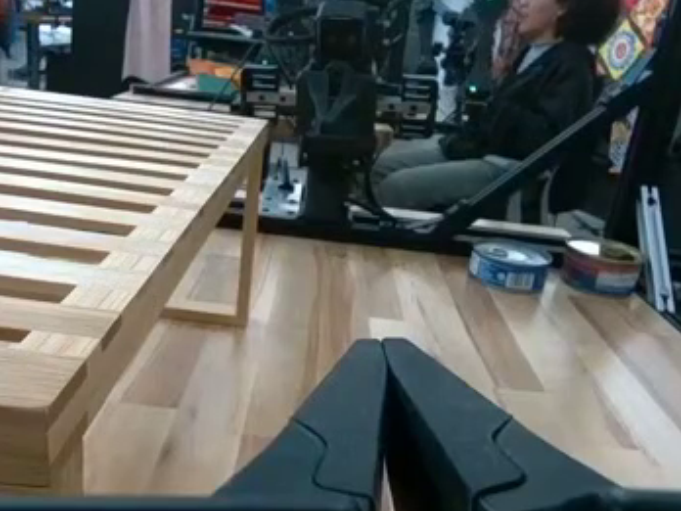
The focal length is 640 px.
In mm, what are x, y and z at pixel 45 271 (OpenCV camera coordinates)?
(-86, 5, 183)

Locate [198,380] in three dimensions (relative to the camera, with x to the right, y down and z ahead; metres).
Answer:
(-0.100, 0.088, 0.443)

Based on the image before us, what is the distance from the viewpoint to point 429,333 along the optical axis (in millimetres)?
561

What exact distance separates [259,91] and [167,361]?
0.295m

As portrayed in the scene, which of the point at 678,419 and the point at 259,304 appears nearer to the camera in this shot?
the point at 678,419

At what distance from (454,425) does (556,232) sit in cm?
84.2

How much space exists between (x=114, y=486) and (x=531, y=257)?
51.3 centimetres

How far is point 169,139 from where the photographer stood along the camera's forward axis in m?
0.374

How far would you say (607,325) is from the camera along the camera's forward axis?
626mm

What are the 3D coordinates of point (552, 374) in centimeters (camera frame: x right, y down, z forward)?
(17.2, 9.7, 51.8)

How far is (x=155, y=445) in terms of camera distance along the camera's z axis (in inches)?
14.57

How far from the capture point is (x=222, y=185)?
0.308 m

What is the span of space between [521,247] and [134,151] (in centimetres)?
52.1

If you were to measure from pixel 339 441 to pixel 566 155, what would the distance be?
29.05 inches

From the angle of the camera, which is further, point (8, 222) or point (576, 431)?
point (576, 431)

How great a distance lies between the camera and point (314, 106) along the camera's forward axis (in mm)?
594

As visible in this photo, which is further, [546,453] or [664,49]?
[664,49]

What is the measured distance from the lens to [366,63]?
59.3 cm

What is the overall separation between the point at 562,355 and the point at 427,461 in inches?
20.48

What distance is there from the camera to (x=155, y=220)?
238mm

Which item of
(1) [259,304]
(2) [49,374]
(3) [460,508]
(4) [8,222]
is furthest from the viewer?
(1) [259,304]

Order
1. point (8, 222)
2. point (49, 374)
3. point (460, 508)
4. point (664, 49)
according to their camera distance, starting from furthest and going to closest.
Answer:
point (664, 49), point (8, 222), point (49, 374), point (460, 508)

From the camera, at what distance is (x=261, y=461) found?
65 mm
